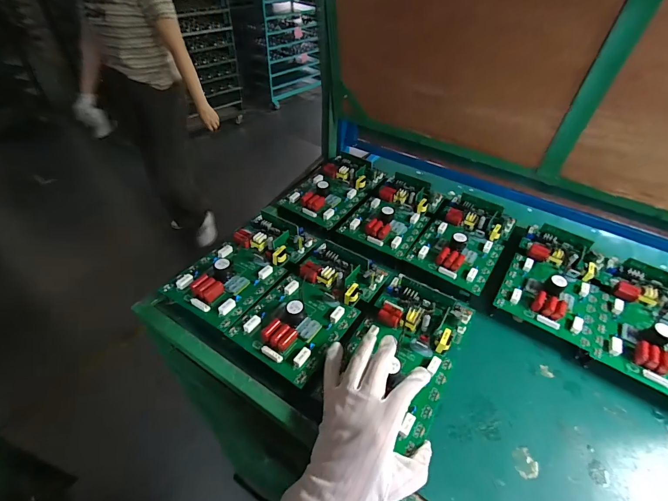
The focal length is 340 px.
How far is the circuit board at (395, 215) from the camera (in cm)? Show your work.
Endpoints: (415, 177), (367, 246)
Real span ≈ 15.6 cm
Span in pixels = √((415 − 367)² + (246 − 177)²) = 84 px
Distance = focal length × real span / span in pixels = 340 × 15.6 / 84 = 63.1 cm
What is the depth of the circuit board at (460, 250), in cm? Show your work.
Endpoints: (482, 198), (441, 278)
Real span ≈ 15.5 cm
Span in pixels = √((482 − 441)² + (278 − 198)²) = 90 px
Distance = focal length × real span / span in pixels = 340 × 15.5 / 90 = 58.6 cm
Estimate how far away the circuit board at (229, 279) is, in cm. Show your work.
Endpoints: (193, 313), (289, 222)
Real span ≈ 20.5 cm
Span in pixels = √((289 − 193)² + (313 − 222)²) = 132 px
Distance = focal length × real span / span in pixels = 340 × 20.5 / 132 = 52.8 cm
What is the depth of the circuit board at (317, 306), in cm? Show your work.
Endpoints: (353, 252), (265, 364)
Real span ≈ 20.1 cm
Span in pixels = √((353 − 265)² + (364 − 252)²) = 142 px
Distance = focal length × real span / span in pixels = 340 × 20.1 / 142 = 48.1 cm
